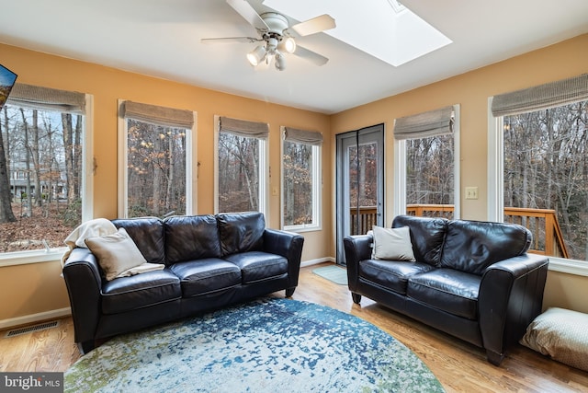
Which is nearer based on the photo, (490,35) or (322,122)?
(490,35)

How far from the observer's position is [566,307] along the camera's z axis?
91.4 inches

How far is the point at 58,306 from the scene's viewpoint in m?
2.65

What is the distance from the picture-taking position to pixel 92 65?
2805 mm

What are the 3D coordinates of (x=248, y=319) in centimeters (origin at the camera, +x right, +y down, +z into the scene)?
(-42, 114, 255)

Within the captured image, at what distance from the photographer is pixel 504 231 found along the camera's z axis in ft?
7.95

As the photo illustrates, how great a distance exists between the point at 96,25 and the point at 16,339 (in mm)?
2620

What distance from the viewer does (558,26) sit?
2.16 metres

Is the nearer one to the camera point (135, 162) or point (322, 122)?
point (135, 162)

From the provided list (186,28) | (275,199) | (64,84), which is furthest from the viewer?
(275,199)

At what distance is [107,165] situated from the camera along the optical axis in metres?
2.91

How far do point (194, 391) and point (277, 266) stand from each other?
4.70 ft

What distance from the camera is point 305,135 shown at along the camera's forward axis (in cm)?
432

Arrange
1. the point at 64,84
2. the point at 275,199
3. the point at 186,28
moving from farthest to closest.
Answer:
1. the point at 275,199
2. the point at 64,84
3. the point at 186,28

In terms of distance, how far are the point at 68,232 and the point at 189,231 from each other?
1.15 meters

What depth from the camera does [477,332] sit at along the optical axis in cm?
198

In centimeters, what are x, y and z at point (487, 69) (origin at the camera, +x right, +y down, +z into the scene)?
(197, -129, 282)

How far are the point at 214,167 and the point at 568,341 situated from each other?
11.8 feet

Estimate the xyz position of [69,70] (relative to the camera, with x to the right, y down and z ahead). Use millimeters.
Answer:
(-2195, -1230, 2697)

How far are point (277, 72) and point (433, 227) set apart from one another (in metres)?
2.36

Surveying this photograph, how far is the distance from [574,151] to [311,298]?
282 cm

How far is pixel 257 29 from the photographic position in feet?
6.50
